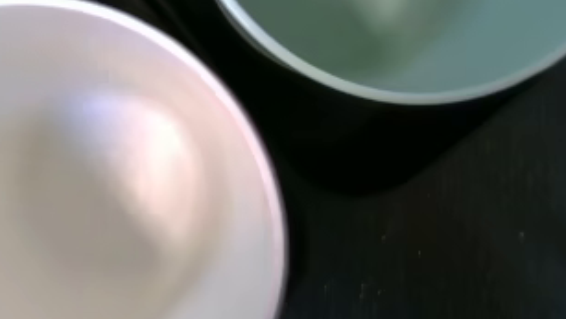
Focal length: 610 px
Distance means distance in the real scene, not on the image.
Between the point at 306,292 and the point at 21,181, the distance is 4 inches.
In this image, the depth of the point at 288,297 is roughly 7 inches.
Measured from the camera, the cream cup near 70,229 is 6 inches away.
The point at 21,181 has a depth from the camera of 6 inches.
